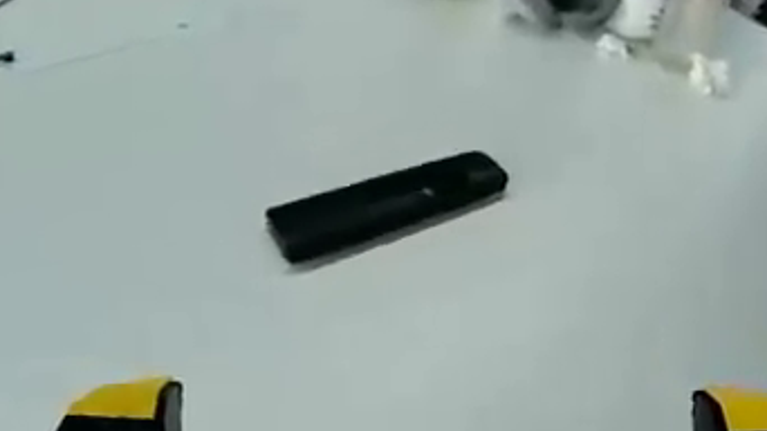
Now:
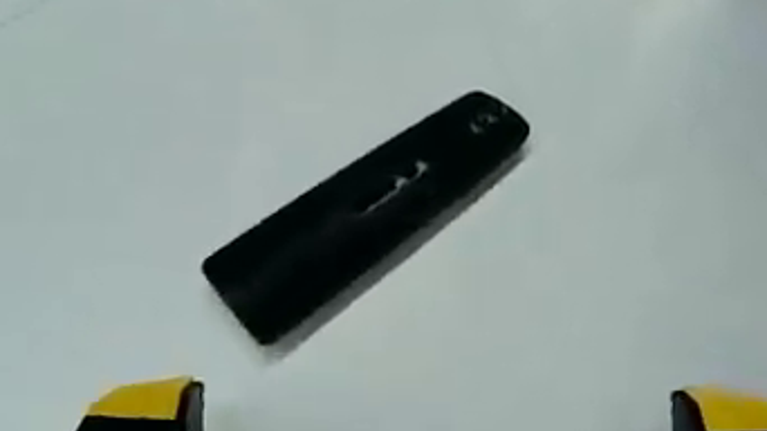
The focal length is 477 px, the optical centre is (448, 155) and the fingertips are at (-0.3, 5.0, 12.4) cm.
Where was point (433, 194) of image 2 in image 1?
[431, 205]
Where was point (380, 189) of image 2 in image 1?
[393, 194]
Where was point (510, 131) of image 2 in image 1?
[494, 180]
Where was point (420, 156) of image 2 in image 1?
[427, 184]
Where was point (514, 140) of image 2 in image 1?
[497, 186]
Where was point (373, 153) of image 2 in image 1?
[395, 174]
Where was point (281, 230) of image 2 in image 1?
[322, 201]
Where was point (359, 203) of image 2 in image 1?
[377, 199]
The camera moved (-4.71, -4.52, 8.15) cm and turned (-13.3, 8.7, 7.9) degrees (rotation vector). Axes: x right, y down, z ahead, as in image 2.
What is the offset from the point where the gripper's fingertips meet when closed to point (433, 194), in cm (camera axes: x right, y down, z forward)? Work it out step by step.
In image 1: (431, 205)
Lens distortion: small
With the camera's turn undone = (431, 205) rotated by (13.3, -8.7, -7.9) degrees = (357, 101)
Shift in y = 101 - 194 = -93 px
Pixels from centre = 101 - 155 = -54 px
Depth = (focal length * move down - pixels from centre * move ahead) / shift = (477 * (-4.52) - (-54) * 8.15) / (-93) = (-2156.04 - (-440.1)) / (-93) = -1715.94 / (-93) = 18.5 cm
Right of the camera = (x - centre x) * depth / focal length = (433 - 448) * 18.5 / 477 = -0.6 cm
Down from the camera = (y - centre y) * depth / focal length = (194 - 155) * 18.5 / 477 = 1.5 cm
Offset = (right, down, depth) - fingertips = (-0.6, 1.5, 18.5) - (-0.3, 5.0, 12.4) = (-0.3, -3.5, 6.1) cm
Would the fingertips close on that exact spot? no
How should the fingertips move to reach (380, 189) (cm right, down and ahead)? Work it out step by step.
In image 1: (393, 194)
Lens distortion: small
With the camera's turn undone = (393, 194) rotated by (13.3, -8.7, -7.9) degrees = (315, 95)
Shift in y = 95 - 189 = -94 px
Pixels from centre = 95 - 155 = -60 px
Depth = (focal length * move down - pixels from centre * move ahead) / shift = (477 * (-4.52) - (-60) * 8.15) / (-94) = (-2156.04 - (-489)) / (-94) = -1667.04 / (-94) = 17.7 cm
Right of the camera = (x - centre x) * depth / focal length = (380 - 448) * 17.7 / 477 = -2.5 cm
Down from the camera = (y - centre y) * depth / focal length = (189 - 155) * 17.7 / 477 = 1.3 cm
Offset = (right, down, depth) - fingertips = (-2.5, 1.3, 17.7) - (-0.3, 5.0, 12.4) = (-2.2, -3.7, 5.3) cm
Would the fingertips close on that exact spot? no
